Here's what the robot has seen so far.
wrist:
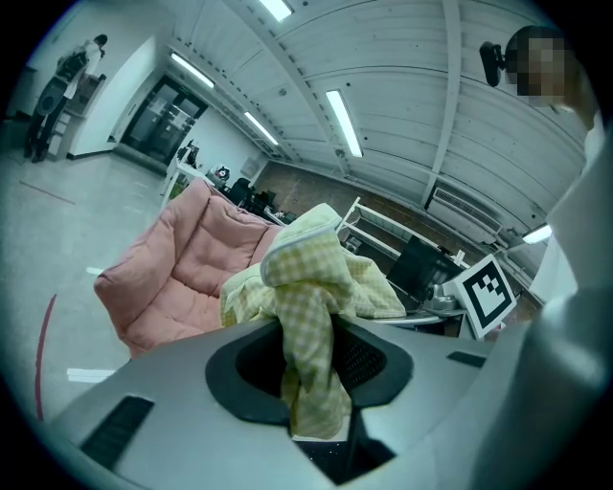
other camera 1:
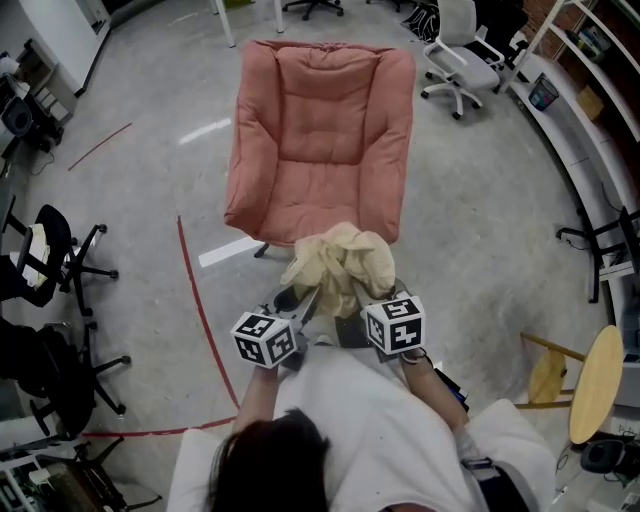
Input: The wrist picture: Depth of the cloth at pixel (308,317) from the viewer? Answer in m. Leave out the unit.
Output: 0.09
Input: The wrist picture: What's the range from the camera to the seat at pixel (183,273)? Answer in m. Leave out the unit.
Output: 0.54
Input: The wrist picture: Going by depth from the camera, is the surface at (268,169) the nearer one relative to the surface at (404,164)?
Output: No
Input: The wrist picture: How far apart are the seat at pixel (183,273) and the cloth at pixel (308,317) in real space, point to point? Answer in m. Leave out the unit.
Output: 0.73
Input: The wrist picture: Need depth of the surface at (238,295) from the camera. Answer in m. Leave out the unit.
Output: 0.12
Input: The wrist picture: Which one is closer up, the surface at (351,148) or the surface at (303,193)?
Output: surface at (351,148)
